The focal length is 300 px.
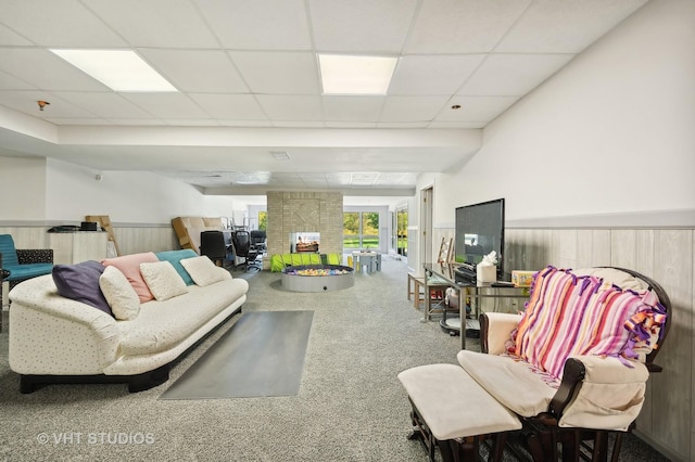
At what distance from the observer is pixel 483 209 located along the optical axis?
2980mm

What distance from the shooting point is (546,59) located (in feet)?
7.38

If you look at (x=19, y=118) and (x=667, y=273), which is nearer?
(x=667, y=273)

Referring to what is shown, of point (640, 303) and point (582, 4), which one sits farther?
point (582, 4)

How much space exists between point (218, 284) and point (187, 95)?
7.32ft

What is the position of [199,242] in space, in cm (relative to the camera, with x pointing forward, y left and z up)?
(833, 418, -32)

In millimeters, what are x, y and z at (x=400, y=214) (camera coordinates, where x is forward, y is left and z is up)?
(12094, -2156, 689)

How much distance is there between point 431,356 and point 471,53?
2.55 meters

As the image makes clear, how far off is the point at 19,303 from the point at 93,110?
88.2 inches

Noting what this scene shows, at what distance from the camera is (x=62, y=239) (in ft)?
14.7

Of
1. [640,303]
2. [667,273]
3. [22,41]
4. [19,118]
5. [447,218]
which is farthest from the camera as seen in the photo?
[447,218]

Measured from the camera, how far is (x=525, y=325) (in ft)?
6.04

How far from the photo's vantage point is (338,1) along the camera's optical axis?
5.60 feet

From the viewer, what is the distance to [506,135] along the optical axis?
3.20 meters

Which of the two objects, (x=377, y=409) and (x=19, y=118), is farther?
(x=19, y=118)

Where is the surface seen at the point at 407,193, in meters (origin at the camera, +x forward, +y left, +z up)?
(9.07, -1.85, 1.15)

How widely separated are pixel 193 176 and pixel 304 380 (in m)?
6.55

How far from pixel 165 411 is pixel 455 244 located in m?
3.31

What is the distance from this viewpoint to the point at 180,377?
7.77 ft

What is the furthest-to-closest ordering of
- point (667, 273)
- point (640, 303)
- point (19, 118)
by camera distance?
point (19, 118), point (667, 273), point (640, 303)

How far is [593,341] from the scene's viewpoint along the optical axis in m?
1.41

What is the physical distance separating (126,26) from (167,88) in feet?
2.90

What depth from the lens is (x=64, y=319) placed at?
6.76ft
